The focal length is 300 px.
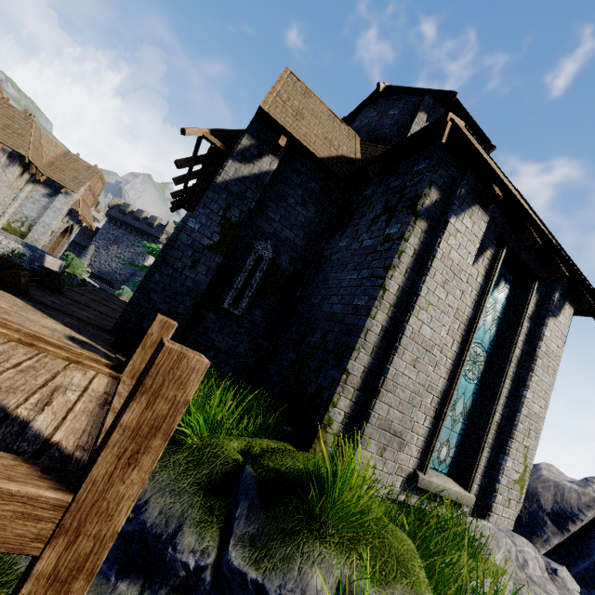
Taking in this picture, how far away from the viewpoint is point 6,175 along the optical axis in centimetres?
2097

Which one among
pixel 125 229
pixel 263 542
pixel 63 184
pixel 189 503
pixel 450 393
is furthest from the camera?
pixel 125 229

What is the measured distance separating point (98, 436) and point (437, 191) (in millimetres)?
6022

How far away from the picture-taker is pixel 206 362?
6.81ft

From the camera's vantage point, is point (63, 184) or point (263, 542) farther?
point (63, 184)

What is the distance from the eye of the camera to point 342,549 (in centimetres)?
258

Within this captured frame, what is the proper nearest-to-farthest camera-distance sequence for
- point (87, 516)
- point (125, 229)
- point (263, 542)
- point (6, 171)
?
point (87, 516) → point (263, 542) → point (6, 171) → point (125, 229)

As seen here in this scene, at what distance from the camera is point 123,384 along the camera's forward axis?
410 centimetres

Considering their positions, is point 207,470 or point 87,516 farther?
point 207,470

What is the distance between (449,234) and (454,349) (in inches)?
85.1

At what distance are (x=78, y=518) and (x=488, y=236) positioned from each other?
7280 millimetres

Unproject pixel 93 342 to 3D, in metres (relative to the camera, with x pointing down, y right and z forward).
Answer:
(0.81, -3.65, 5.32)

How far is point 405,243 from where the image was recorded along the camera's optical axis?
512 cm

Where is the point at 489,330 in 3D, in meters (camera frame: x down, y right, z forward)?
(0.72, 4.16, 6.45)

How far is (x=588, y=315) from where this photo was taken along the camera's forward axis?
791 centimetres

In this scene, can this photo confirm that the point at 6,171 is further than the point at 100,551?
Yes

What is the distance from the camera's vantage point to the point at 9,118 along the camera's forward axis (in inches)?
850

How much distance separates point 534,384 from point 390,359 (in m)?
4.20

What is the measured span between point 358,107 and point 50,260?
61.9 feet

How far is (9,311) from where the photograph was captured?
4648 mm

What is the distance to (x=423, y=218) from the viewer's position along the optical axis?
529cm

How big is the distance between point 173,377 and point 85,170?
106 ft

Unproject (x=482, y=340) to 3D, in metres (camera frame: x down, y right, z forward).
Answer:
(0.92, 3.96, 6.36)
